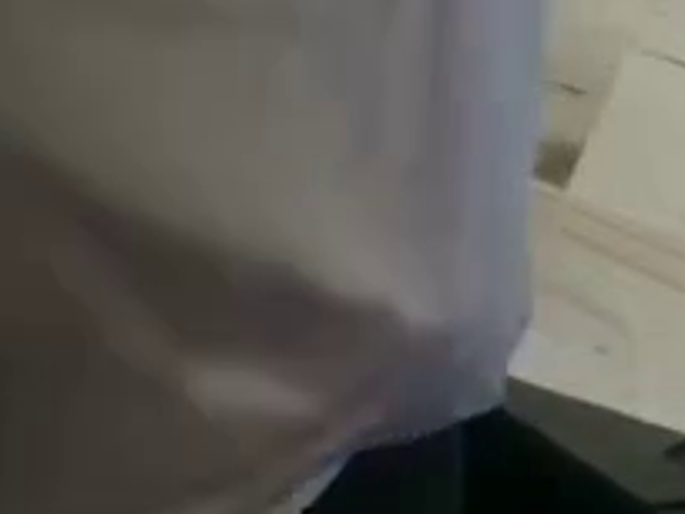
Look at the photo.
What's the distance to the surface at (193, 277) from the camera position? (Unit: cm) Answer in JSON.
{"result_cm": 20.8}

What's the depth to the surface at (364, 45)? (Unit: cm) Answer in JSON.
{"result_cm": 22.5}

depth of the surface at (585, 384)
(Unit: cm) Answer in JSON.
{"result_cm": 24.4}

What's the z-distance of the surface at (381, 8) from the camera? (Unit: cm) Answer in JSON.
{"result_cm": 22.7}

Measure how far the surface at (555, 381) and the surface at (448, 169) are from each other. (Unit: cm) Answer in JSON.
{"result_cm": 5.5}

How far back from the lens is the surface at (612, 283)? (Unit: cm) Answer in JSON.
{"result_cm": 23.9}

What's the depth to the surface at (448, 169)? (Unit: cm) Answer in JSON.
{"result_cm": 23.2}

